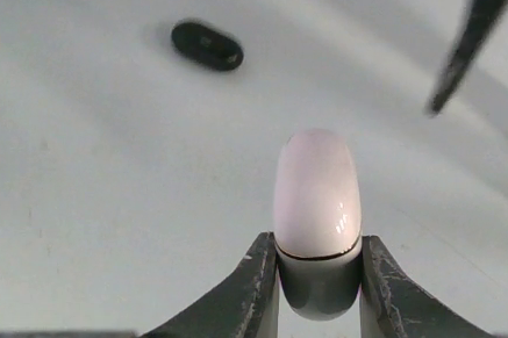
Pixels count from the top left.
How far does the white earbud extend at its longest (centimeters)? 5.4 cm
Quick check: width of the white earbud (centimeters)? 2.3 cm
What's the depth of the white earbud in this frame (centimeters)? 13.0 cm
